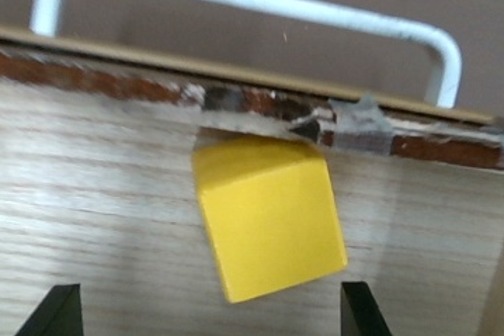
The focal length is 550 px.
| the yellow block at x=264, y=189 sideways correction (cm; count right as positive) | 1.7 |
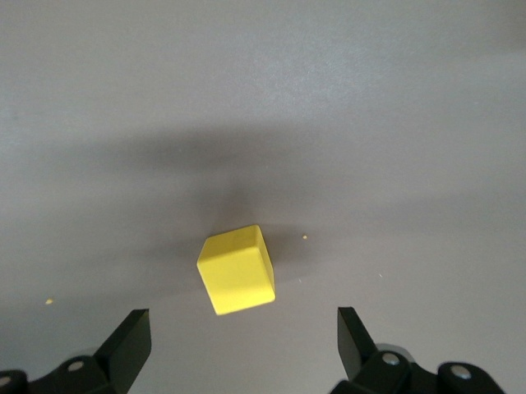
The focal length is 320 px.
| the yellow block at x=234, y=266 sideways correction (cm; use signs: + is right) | -1.1 |
